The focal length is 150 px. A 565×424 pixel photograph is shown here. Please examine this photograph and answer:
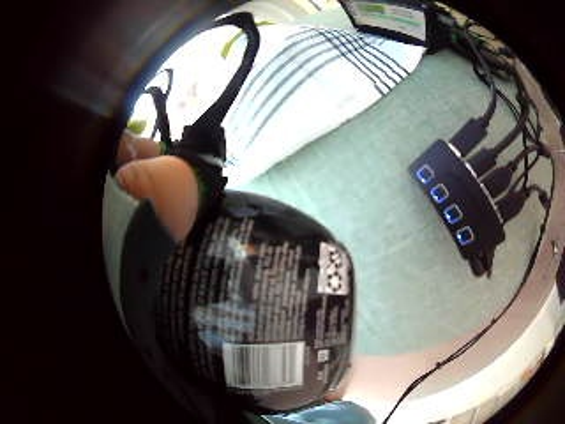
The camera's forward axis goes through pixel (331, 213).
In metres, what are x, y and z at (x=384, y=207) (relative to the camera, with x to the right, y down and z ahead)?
(0.048, -0.006, 0.127)

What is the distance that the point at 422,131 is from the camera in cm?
9.7

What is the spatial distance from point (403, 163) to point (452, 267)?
0.11 meters

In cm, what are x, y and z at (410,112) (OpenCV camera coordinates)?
(7.3, -9.3, 9.7)

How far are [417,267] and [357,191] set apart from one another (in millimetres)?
96

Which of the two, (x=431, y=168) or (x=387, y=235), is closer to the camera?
(x=431, y=168)

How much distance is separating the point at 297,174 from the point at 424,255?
0.16 m

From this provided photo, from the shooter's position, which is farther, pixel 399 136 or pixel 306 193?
pixel 306 193

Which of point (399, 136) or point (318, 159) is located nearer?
point (399, 136)

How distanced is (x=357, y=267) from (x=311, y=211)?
0.08 m

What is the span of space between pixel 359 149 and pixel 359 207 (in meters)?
0.06

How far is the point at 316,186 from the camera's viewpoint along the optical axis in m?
0.15

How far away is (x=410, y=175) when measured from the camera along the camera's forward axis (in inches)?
4.38

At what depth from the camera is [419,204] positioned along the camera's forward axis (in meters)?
0.11

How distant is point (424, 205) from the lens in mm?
110

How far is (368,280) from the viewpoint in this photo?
0.14 m

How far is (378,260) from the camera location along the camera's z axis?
0.14m

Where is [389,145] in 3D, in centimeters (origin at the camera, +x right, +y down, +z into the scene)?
(5.2, -6.1, 11.4)

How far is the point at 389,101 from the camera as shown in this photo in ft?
0.34

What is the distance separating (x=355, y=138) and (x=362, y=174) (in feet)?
0.12

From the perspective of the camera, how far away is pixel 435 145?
0.261 ft
